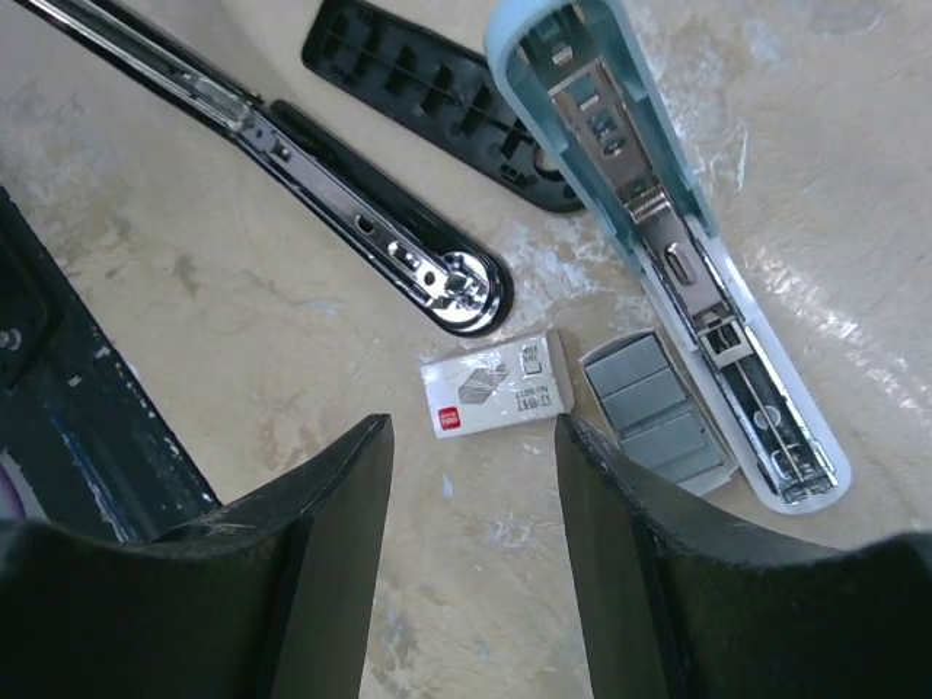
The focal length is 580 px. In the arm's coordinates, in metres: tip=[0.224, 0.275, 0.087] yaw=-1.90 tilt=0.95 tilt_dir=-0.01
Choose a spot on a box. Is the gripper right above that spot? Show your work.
Box: pixel (506, 385)
Going straight down, the gripper lands at: (547, 408)
Error right in the picture ~ -0.017 m
Error up in the picture ~ 0.008 m
Picture right, in the arm's axes = (cos(yaw), sin(yaw)) = (cos(-1.90), sin(-1.90)) = (-0.323, -0.946)
Picture up, in the arm's axes = (-sin(yaw), cos(yaw)) = (0.946, -0.323)
Move = error right * picture right + error up * picture up = -0.017 * (-0.323, -0.946) + 0.008 * (0.946, -0.323) = (0.013, 0.013) m
New position = tip + move = (0.224, 0.275) + (0.013, 0.013) = (0.237, 0.288) m
Length of the move = sqrt(0.013**2 + 0.013**2) = 0.018 m
Lined up (within 0.02 m)? 0.018 < 0.02, so yes
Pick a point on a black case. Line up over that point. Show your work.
Black case: pixel (428, 83)
Going straight down, the gripper lands at: (547, 408)
Error right in the picture ~ -0.053 m
Error up in the picture ~ 0.133 m
Picture right, in the arm's axes = (cos(yaw), sin(yaw)) = (cos(-1.90), sin(-1.90)) = (-0.323, -0.946)
Picture up, in the arm's axes = (-sin(yaw), cos(yaw)) = (0.946, -0.323)
Move = error right * picture right + error up * picture up = -0.053 * (-0.323, -0.946) + 0.133 * (0.946, -0.323) = (0.143, 0.007) m
New position = tip + move = (0.224, 0.275) + (0.143, 0.007) = (0.367, 0.282) m
Length of the move = sqrt(0.143**2 + 0.007**2) = 0.143 m
Lined up before the move (within 0.02 m)? 0.143 >= 0.02, so no
